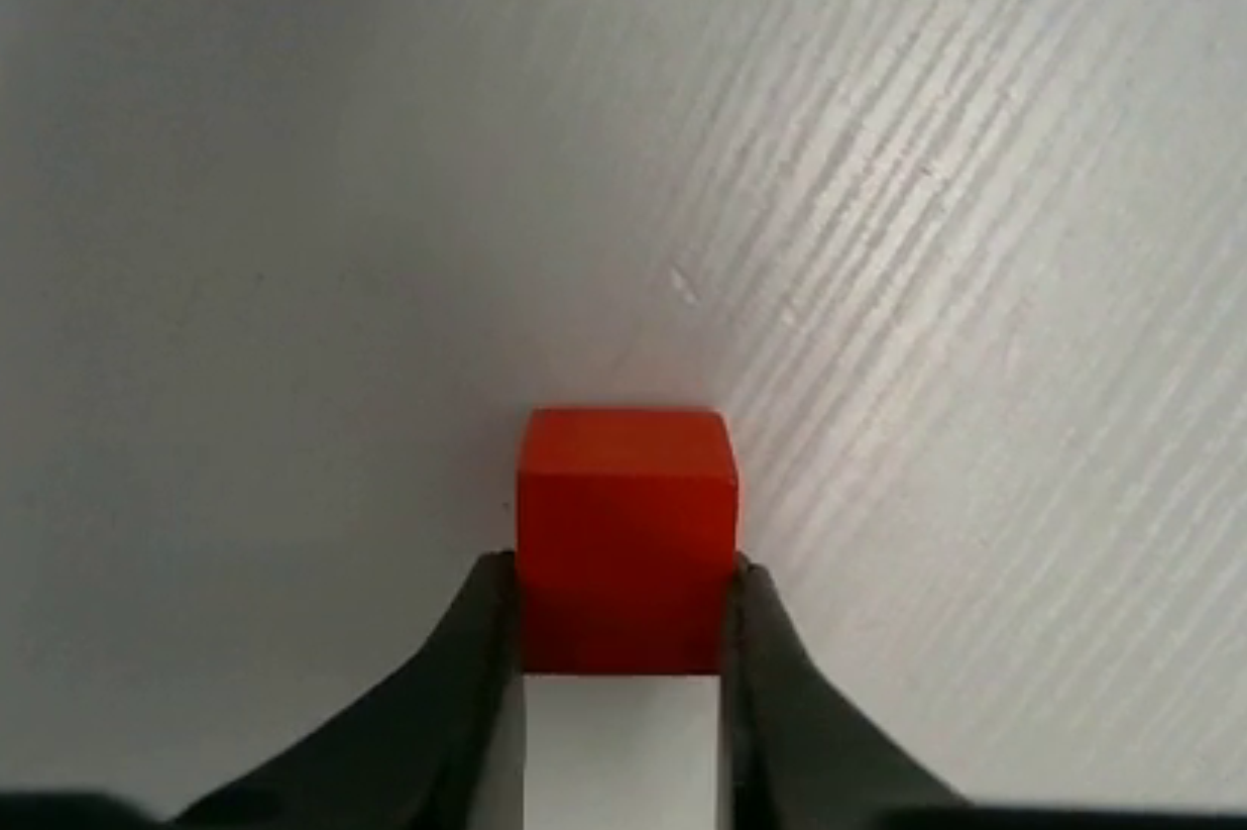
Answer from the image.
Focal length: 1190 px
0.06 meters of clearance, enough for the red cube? yes
